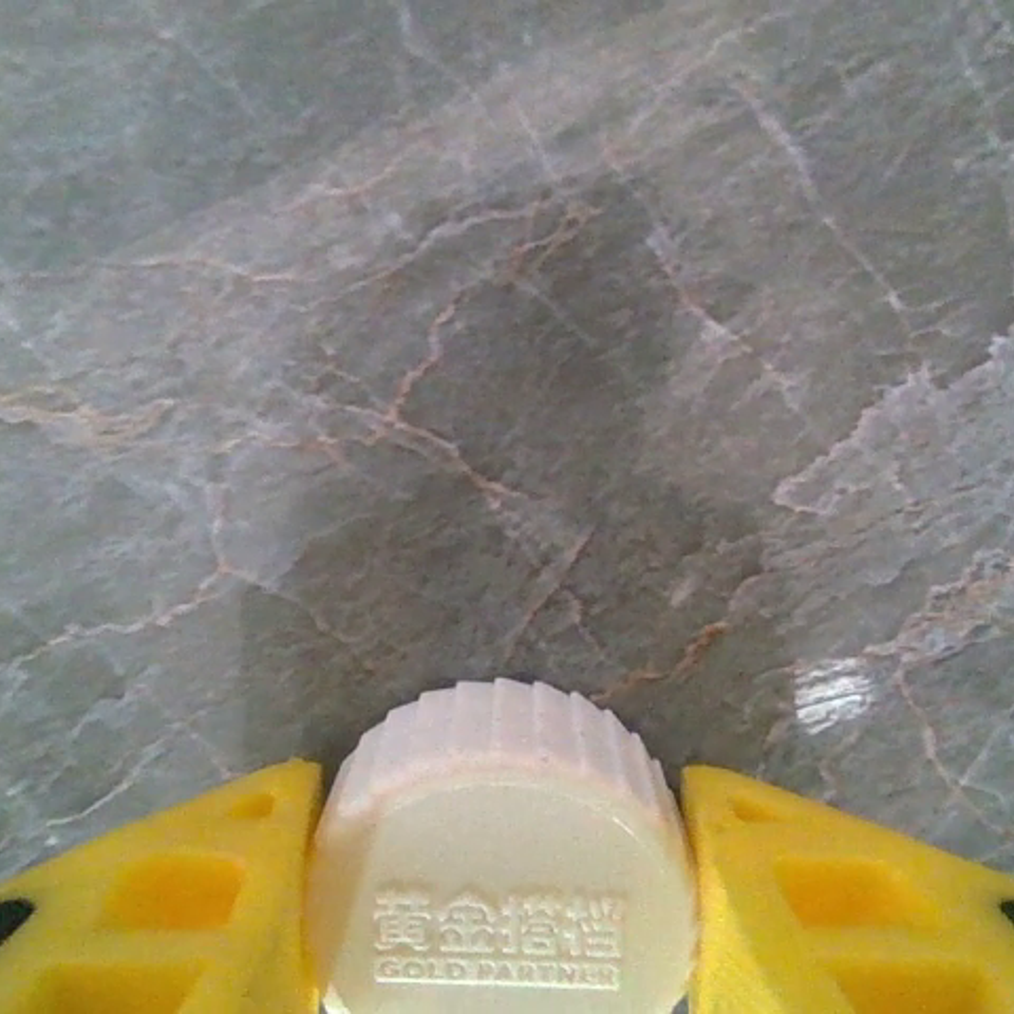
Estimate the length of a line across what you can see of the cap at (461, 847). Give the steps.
Real size ≈ 3.5 cm
Endpoints: (313, 847), (685, 847)
Size in the image = 685 − 313 = 372 px
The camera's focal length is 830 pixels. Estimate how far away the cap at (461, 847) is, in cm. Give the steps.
Distance from the camera = focal length × real size ÷ size in the image = 830 × 3.5 ÷ 372 = 7.8 cm
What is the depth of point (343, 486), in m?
0.088
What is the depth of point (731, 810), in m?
0.080
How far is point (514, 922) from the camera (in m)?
0.078
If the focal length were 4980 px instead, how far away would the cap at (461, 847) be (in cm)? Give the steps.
Distance from the camera = focal length × real size ÷ size in the image = 4980 × 3.5 ÷ 372 = 46.9 cm
